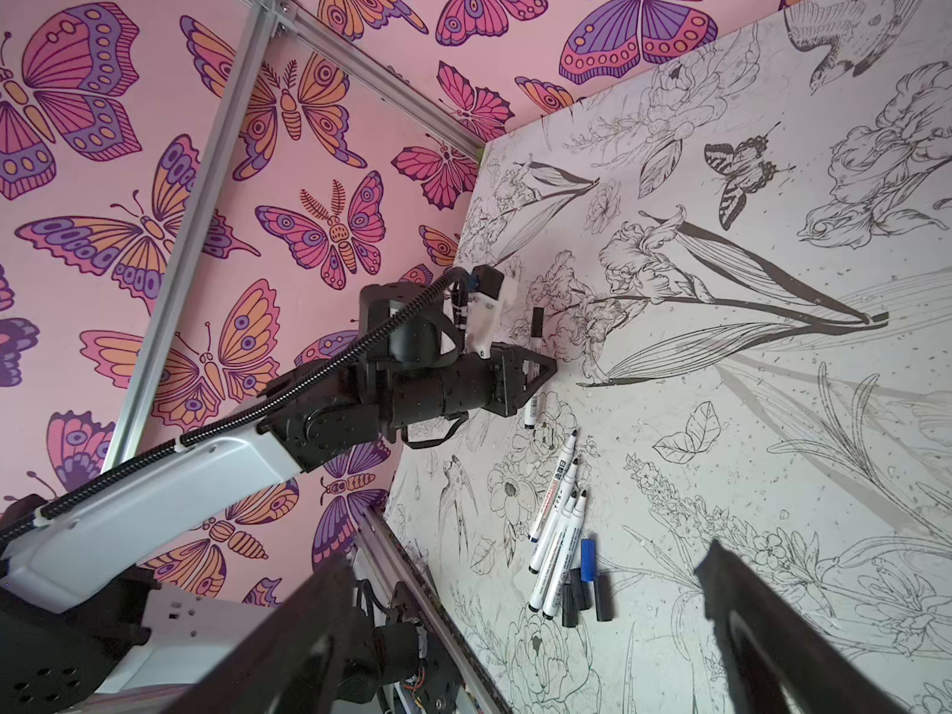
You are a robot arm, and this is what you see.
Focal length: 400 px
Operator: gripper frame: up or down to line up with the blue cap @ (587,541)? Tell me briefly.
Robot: Go down.
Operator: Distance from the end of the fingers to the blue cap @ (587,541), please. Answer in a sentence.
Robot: The gap between the jaw tips and the blue cap @ (587,541) is about 13.1 inches.
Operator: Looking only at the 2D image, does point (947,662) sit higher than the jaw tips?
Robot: No.
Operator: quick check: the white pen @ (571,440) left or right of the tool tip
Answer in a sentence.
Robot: To center on the white pen @ (571,440), the arm must translate right.
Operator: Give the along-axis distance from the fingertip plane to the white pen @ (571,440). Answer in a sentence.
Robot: Only counting the approach direction, the white pen @ (571,440) is forward of the fingertip plane by 11.4 inches.
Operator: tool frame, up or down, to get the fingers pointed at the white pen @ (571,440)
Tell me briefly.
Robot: You'd move down.
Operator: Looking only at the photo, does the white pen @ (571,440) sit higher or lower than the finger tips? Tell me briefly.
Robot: The white pen @ (571,440) is higher in the photo.
